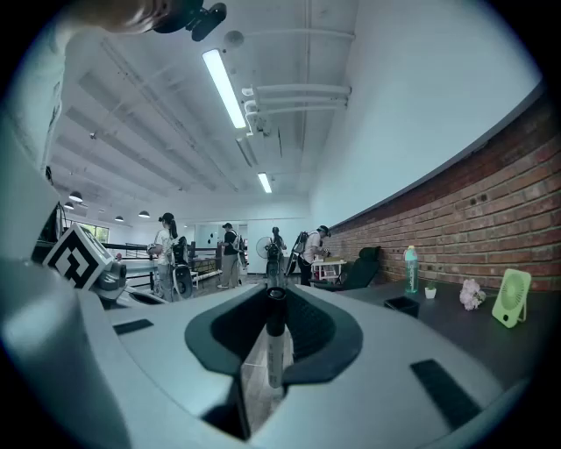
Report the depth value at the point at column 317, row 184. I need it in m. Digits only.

3.70

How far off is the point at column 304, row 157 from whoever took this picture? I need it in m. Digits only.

3.11

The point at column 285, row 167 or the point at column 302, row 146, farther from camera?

point at column 285, row 167

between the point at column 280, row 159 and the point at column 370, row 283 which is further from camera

point at column 280, row 159

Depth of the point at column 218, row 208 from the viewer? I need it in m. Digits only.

5.35

